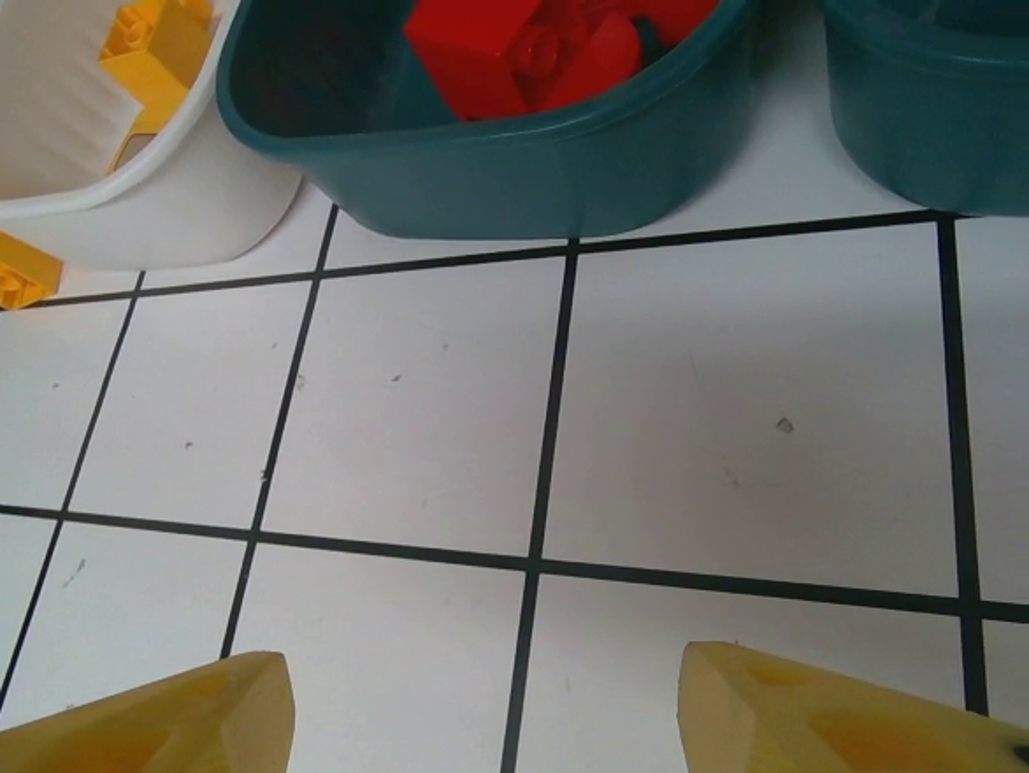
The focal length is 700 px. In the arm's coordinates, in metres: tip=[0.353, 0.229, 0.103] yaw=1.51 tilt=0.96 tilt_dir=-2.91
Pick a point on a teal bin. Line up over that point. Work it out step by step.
Teal bin: at (323, 88)
Spot straight below the gripper: (628, 713)
Offset right in the picture ≈ -0.077 m
Offset up in the picture ≈ 0.211 m
Picture right, in the arm's axes = (cos(yaw), sin(yaw)) = (cos(1.51), sin(1.51)) = (0.061, 0.998)
Picture up, in the arm's axes = (-sin(yaw), cos(yaw)) = (-0.998, 0.061)
Move = offset right × picture right + offset up × picture up = -0.077 × (0.061, 0.998) + 0.211 × (-0.998, 0.061) = (-0.215, -0.064) m
Goal = tip + move = (0.353, 0.229) + (-0.215, -0.064) = (0.138, 0.165) m
Length of the move = √((-0.215)² + (-0.064)²) = 0.224 m
Lined up before the move (within 0.02 m)? 0.224 ≥ 0.02, so no
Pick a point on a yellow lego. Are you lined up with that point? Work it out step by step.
Yellow lego: at (0, 267)
Spot straight below the gripper: (628, 713)
Offset right in the picture ≈ -0.257 m
Offset up in the picture ≈ 0.197 m
Picture right, in the arm's axes = (cos(yaw), sin(yaw)) = (cos(1.51), sin(1.51)) = (0.061, 0.998)
Picture up, in the arm's axes = (-sin(yaw), cos(yaw)) = (-0.998, 0.061)
Move = offset right × picture right + offset up × picture up = -0.257 × (0.061, 0.998) + 0.197 × (-0.998, 0.061) = (-0.212, -0.244) m
Goal = tip + move = (0.353, 0.229) + (-0.212, -0.244) = (0.141, -0.015) m
Length of the move = √((-0.212)² + (-0.244)²) = 0.323 m
Lined up (within 0.02 m)? 0.323 ≥ 0.02, so no
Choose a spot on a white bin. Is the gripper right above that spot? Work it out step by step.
White bin: at (35, 123)
Spot straight below the gripper: (628, 713)
Offset right in the picture ≈ -0.234 m
Offset up in the picture ≈ 0.260 m
Picture right, in the arm's axes = (cos(yaw), sin(yaw)) = (cos(1.51), sin(1.51)) = (0.061, 0.998)
Picture up, in the arm's axes = (-sin(yaw), cos(yaw)) = (-0.998, 0.061)
Move = offset right × picture right + offset up × picture up = -0.234 × (0.061, 0.998) + 0.260 × (-0.998, 0.061) = (-0.274, -0.218) m
Goal = tip + move = (0.353, 0.229) + (-0.274, -0.218) = (0.079, 0.011) m
Length of the move = √((-0.274)² + (-0.218)²) = 0.350 m
Lined up (within 0.02 m)? 0.350 ≥ 0.02, so no
